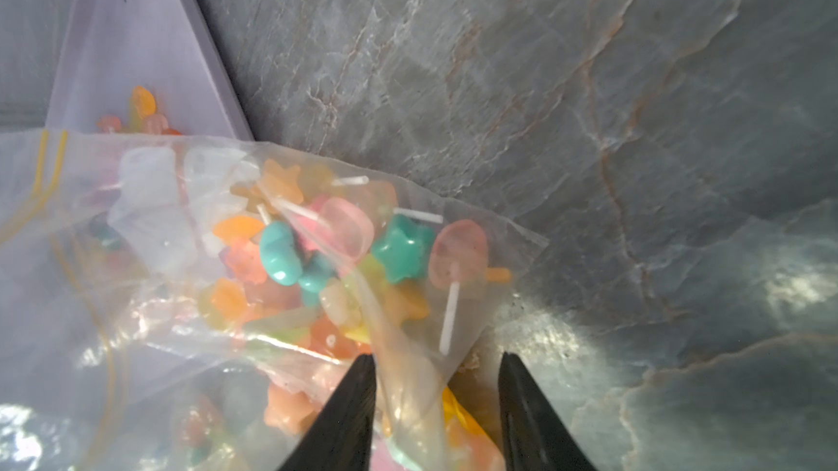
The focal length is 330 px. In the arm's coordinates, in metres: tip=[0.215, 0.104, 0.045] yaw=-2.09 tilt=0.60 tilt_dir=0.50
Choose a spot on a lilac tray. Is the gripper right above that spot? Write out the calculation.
Lilac tray: at (139, 39)
Going straight down, the gripper lands at: (480, 320)
Gap right in the image ≈ -0.257 m
Gap up in the image ≈ 0.125 m
Image right, in the arm's axes = (cos(yaw), sin(yaw)) = (cos(-2.09), sin(-2.09)) = (-0.496, -0.868)
Image up, in the arm's axes = (-sin(yaw), cos(yaw)) = (0.868, -0.496)
Move = gap right × image right + gap up × image up = -0.257 × (-0.496, -0.868) + 0.125 × (0.868, -0.496) = (0.236, 0.161) m
Goal = tip + move = (0.215, 0.104) + (0.236, 0.161) = (0.451, 0.265) m
Distance to move = √(0.236² + 0.161²) = 0.286 m
Lined up (within 0.02 m)? 0.286 ≥ 0.02, so no
